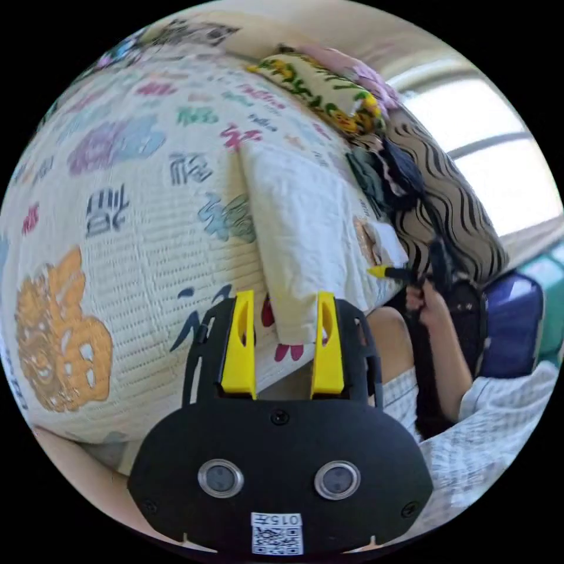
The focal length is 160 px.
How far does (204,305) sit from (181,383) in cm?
11.1

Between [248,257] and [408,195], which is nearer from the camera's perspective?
[248,257]

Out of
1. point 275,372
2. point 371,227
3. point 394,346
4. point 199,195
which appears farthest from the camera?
point 371,227

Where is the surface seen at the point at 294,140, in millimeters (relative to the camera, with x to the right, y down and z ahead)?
(31, -506, 436)

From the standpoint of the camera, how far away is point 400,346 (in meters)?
0.38

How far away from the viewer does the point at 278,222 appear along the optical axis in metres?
0.26

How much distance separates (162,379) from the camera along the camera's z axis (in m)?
0.15

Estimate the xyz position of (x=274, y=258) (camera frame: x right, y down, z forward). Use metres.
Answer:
(-0.017, -0.046, 0.258)

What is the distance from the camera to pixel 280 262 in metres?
0.25

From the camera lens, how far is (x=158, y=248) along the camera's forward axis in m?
0.18

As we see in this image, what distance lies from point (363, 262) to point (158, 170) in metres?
0.57

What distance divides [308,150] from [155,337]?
2.260 feet

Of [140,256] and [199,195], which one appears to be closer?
[140,256]

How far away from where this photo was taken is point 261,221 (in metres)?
0.27

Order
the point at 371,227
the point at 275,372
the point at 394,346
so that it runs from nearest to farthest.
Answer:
the point at 275,372
the point at 394,346
the point at 371,227

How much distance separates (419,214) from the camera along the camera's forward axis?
31.55 inches

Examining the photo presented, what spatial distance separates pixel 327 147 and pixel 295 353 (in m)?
0.89

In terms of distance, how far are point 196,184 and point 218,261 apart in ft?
0.49

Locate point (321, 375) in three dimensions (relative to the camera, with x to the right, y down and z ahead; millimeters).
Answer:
(16, 39, 66)

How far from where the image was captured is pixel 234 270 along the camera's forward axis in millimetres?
241

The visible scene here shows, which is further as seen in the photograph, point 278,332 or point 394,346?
point 394,346

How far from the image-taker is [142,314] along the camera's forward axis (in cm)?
15.7

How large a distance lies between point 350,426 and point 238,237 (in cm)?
26.8
